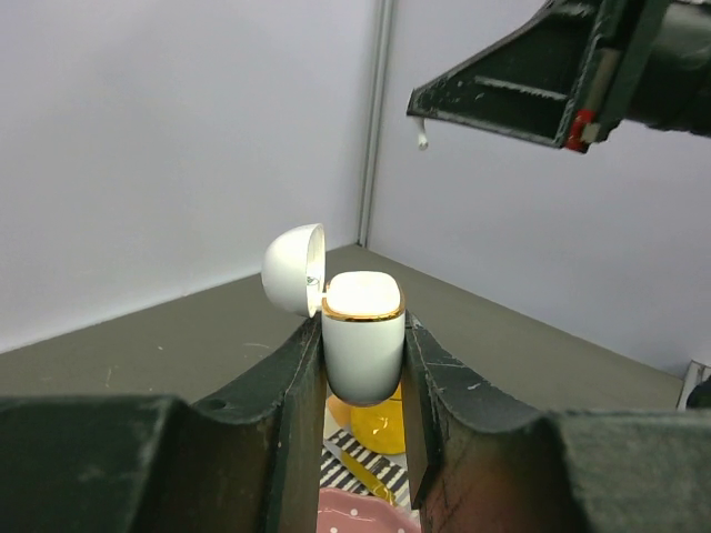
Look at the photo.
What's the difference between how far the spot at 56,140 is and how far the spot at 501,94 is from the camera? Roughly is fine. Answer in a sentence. The spot at 56,140 is 34 cm farther back.
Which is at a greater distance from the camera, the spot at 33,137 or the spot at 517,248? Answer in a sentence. The spot at 517,248 lies farther out.
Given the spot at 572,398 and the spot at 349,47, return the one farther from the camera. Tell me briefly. Probably the spot at 349,47.
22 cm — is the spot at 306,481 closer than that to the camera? Yep
